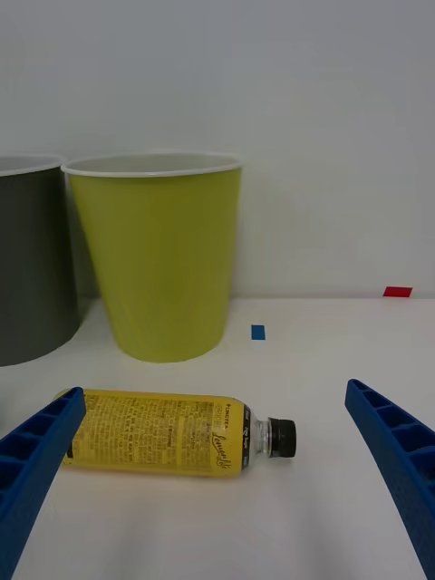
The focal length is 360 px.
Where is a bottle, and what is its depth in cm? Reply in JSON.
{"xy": [154, 445], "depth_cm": 27.5}
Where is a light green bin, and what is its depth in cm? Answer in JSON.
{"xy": [158, 253], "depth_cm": 36.8}
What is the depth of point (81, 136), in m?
0.47
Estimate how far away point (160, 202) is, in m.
0.33
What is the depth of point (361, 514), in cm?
27.4
